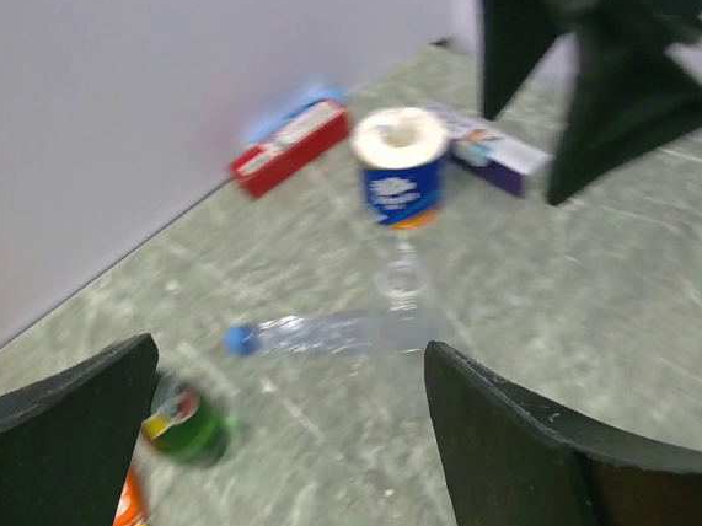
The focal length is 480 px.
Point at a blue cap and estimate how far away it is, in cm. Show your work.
Pixel: (239, 337)
Edges: (223, 343), (255, 337)
Apparent size = √((255 − 223)² + (343 − 337)²) = 33 px
True size ≈ 3.4 cm
Distance = focal length × true size ÷ apparent size = 480 × 3.4 ÷ 33 = 49.5 cm
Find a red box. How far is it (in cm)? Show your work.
Pixel: (272, 160)
Edges: (239, 182), (346, 109)
Apparent size = √((346 − 239)² + (182 − 109)²) = 130 px
True size ≈ 18.8 cm
Distance = focal length × true size ÷ apparent size = 480 × 18.8 ÷ 130 = 69.4 cm
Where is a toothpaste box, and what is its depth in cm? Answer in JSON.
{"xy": [487, 153], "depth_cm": 59.7}
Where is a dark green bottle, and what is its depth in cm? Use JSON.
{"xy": [183, 427], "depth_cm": 39.9}
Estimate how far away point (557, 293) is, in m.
0.516
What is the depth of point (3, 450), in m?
0.077
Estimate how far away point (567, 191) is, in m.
0.244
